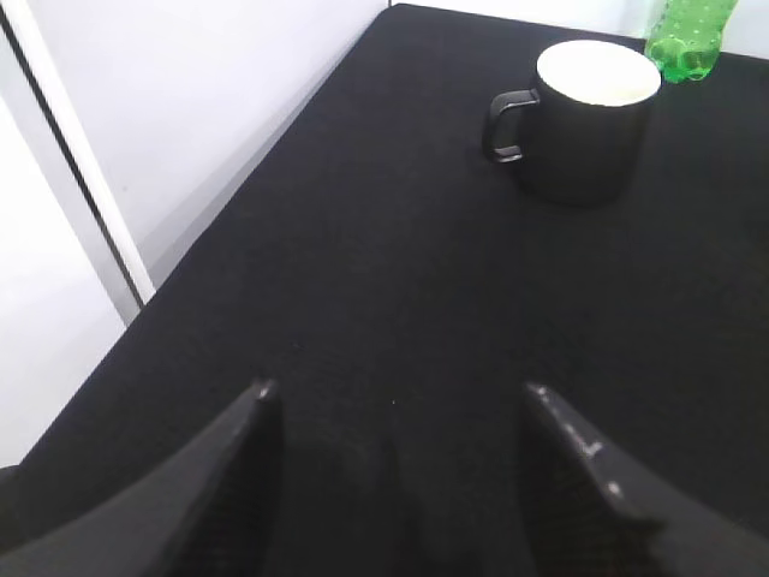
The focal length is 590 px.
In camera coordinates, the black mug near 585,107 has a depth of 37.6 centimetres.
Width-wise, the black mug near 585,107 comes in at 10.0 centimetres.
